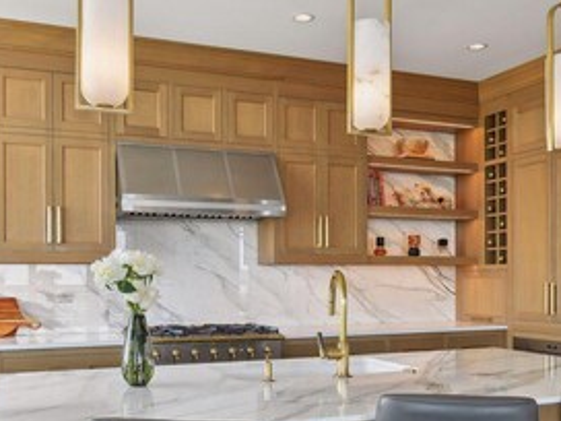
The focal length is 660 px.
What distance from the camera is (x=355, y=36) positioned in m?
2.15

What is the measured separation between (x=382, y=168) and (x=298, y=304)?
1.23 meters

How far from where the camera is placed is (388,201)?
5147mm

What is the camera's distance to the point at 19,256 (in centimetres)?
386

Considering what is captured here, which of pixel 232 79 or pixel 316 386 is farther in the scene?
pixel 232 79

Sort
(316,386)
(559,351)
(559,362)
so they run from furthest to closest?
(559,351), (559,362), (316,386)

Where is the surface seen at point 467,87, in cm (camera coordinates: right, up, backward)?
(144, 93, -522)

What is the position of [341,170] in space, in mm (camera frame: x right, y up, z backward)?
(430, 270, -4706)

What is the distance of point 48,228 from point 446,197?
123 inches

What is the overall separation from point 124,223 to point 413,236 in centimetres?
227

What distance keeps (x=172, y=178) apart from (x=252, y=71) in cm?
97

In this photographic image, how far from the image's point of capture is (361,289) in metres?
5.05

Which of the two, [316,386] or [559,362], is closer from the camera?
[316,386]

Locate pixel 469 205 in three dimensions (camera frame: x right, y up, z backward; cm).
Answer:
(152, 3, -534)

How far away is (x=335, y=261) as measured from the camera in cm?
462

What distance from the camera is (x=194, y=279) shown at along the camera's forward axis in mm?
4494

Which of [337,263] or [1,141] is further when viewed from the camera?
[337,263]

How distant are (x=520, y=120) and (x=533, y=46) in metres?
0.61

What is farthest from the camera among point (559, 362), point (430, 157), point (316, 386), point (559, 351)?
point (430, 157)

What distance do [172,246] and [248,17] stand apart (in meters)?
1.55

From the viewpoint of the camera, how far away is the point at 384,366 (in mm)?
2642

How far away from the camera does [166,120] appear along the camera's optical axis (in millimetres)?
4281

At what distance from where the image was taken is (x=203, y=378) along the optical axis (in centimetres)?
230
